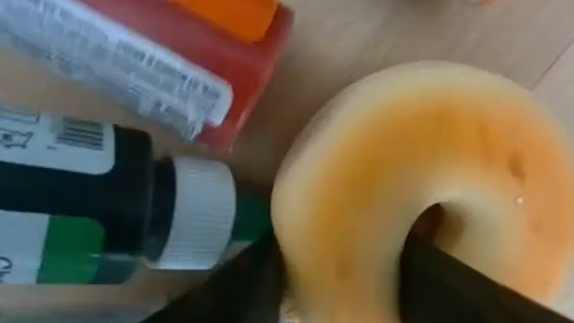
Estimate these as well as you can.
Find the distance between the red tube @ (103,10) and the camera. Measure in meters. Round it.
0.07 meters
how far away is the donut @ (436,171) from the camera in this shot
Measure in meters. Round it.
0.08 meters
Tell me how far into the scene the green-capped bottle @ (12,198) sits, measured from the camera. Measure in meters. Round it.
0.08 meters
In this picture, how far from the camera is the point at (127,41)? Measure in meters. Round it.
0.08 meters
